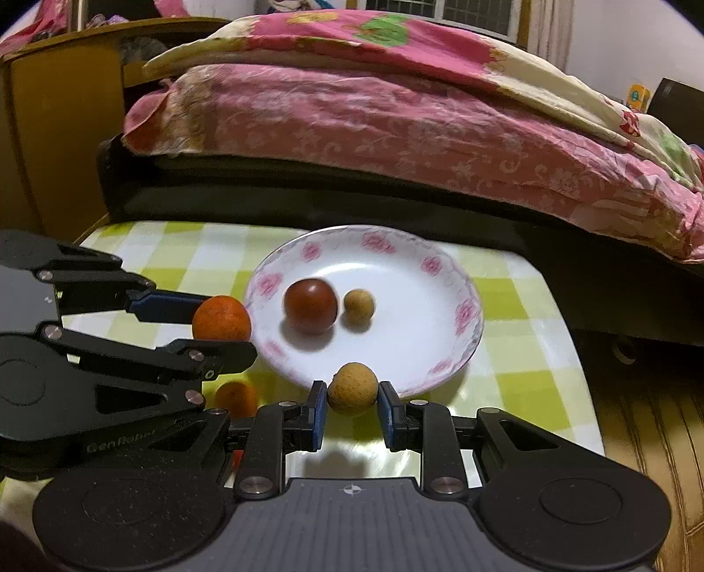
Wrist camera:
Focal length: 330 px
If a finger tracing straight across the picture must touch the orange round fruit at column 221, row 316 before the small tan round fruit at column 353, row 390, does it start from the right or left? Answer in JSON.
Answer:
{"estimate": "left"}
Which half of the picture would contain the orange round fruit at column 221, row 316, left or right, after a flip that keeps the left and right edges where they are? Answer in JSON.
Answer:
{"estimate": "left"}
